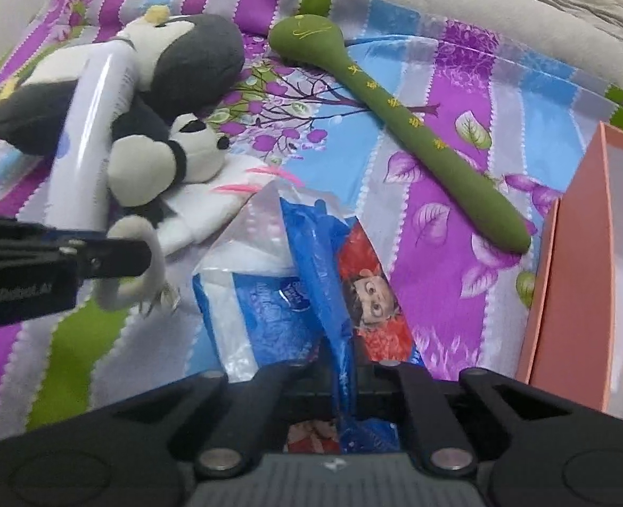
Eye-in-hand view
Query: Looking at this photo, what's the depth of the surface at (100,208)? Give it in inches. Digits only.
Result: 11.6
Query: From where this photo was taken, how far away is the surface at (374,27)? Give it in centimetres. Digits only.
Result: 50.9
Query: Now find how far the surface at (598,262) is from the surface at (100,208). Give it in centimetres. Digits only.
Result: 35.0
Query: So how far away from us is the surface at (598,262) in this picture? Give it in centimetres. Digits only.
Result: 16.5
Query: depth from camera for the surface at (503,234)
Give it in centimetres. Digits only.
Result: 29.6
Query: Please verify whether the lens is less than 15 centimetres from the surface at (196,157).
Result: No
